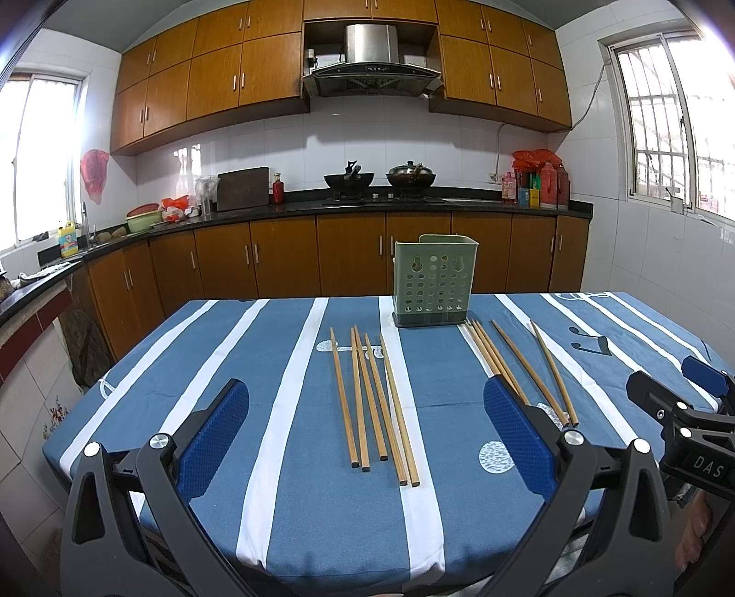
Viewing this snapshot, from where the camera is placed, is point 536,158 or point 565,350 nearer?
point 565,350

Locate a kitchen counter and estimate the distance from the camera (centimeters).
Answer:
(322,207), 147.1 centimeters

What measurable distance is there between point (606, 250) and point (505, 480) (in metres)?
2.039

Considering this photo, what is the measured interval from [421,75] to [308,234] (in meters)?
1.214

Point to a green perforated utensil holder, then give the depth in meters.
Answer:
(434, 280), 0.442 meters

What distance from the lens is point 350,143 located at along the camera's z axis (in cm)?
182.8

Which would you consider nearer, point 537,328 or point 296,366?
point 296,366

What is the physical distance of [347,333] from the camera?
45.8 cm

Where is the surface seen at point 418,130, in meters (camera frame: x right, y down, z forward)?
(0.385, -1.247, 1.817)

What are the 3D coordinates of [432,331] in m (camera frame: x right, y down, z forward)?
(0.107, 0.055, 0.454)

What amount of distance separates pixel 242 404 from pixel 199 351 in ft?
1.199

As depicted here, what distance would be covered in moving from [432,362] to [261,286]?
1409 millimetres

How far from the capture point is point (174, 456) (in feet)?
0.191

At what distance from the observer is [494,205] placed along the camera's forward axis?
1580 millimetres

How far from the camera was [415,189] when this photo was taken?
168.7cm

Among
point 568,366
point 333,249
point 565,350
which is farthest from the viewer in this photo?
point 333,249

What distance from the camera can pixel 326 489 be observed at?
198mm

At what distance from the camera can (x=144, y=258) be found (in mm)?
1381

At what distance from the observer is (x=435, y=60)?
1.411 m

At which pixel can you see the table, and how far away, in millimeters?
(294, 519), 167 millimeters
